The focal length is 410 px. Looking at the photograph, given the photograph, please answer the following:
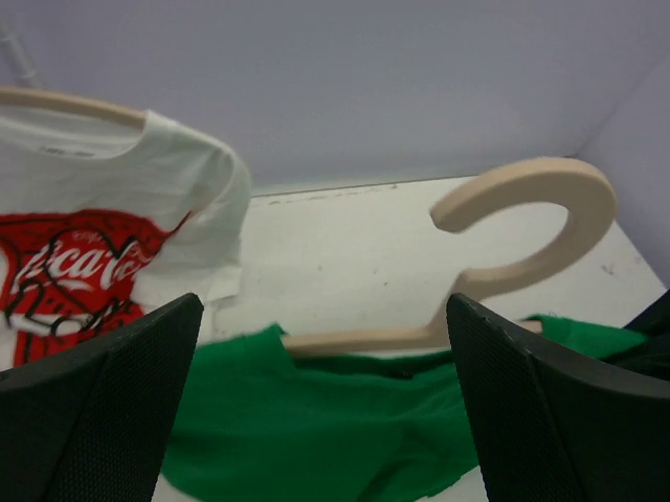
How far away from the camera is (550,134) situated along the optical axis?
2.840 ft

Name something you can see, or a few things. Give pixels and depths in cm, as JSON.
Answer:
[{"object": "white shirt", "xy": [105, 209], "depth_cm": 46.8}]

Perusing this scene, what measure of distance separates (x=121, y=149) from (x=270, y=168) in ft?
1.180

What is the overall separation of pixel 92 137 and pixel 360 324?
1.371ft

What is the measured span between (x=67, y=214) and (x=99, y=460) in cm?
46.9

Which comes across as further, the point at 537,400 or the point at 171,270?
the point at 171,270

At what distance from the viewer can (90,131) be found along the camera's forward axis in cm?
37.0

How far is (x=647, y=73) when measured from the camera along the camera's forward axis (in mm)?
788

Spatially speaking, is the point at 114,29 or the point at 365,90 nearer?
the point at 114,29

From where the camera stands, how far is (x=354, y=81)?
2.048ft

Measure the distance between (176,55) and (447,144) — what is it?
51.1 centimetres

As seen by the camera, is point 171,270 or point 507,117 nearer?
point 171,270

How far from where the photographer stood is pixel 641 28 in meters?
0.689

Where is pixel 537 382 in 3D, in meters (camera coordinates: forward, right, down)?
(0.087, 0.042, 0.028)

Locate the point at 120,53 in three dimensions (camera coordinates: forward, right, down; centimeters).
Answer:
(50.0, -27.4, -24.8)

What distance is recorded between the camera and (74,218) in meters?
0.475

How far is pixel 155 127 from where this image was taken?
359 mm

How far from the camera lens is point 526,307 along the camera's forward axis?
2.253 feet
